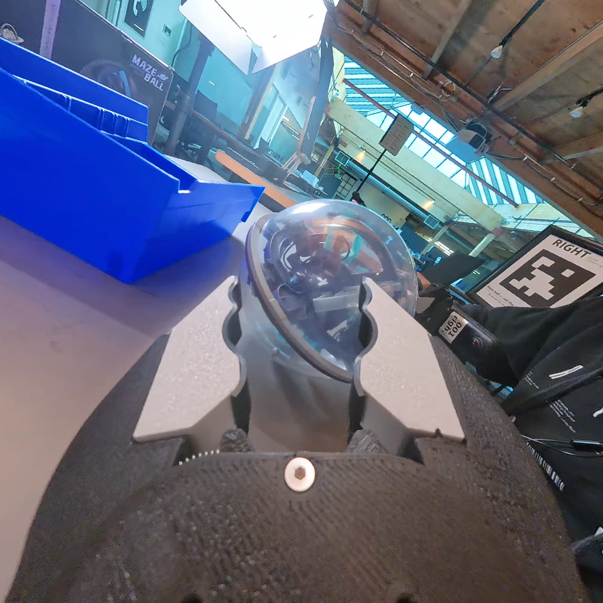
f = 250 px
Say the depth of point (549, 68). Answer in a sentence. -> That's 2.8 metres.
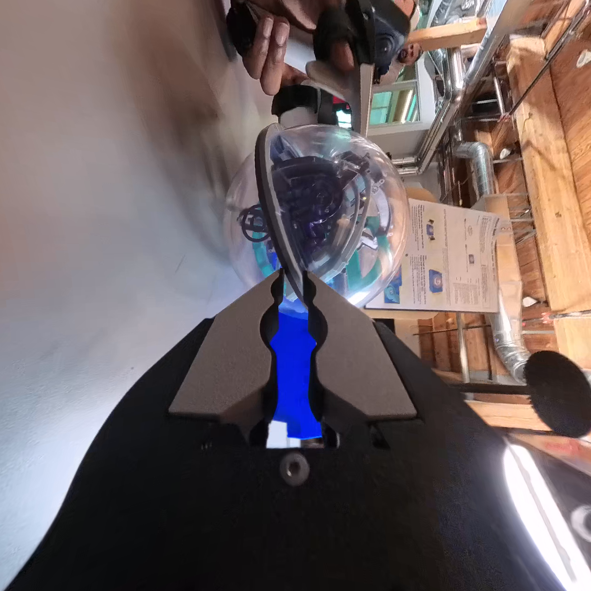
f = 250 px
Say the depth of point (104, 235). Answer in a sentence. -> That's 0.1 metres.
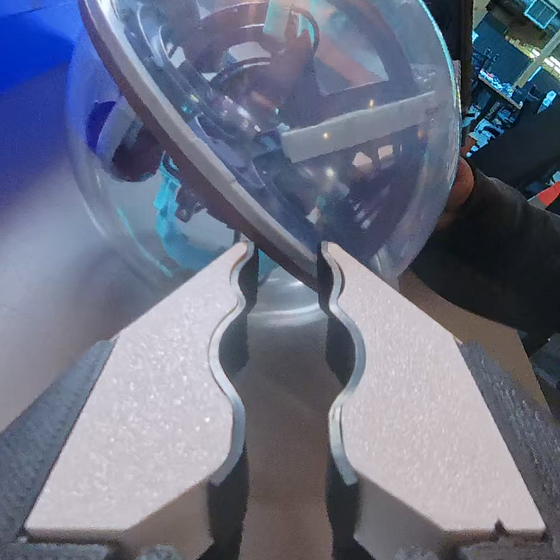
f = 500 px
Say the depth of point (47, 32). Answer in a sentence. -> That's 0.3 metres.
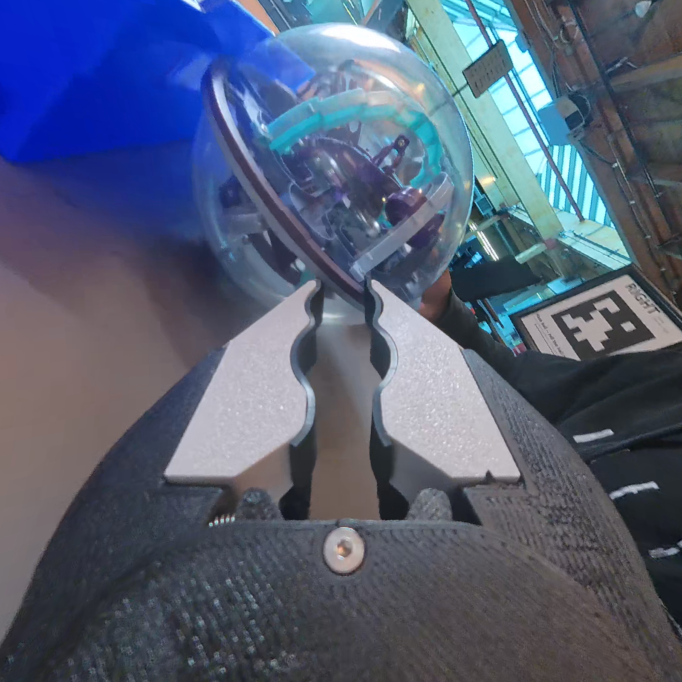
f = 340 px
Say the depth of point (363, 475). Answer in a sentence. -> That's 0.2 metres.
